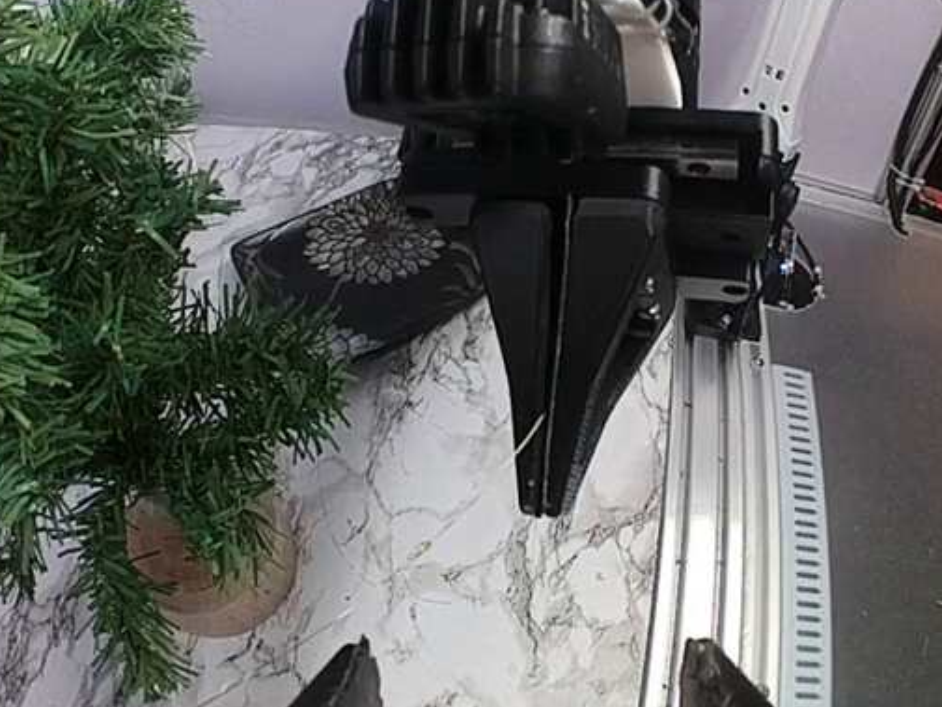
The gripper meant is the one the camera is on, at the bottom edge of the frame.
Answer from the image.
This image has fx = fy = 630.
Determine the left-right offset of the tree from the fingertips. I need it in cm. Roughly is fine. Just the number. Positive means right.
-12
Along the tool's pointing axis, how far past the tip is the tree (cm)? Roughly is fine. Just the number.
6
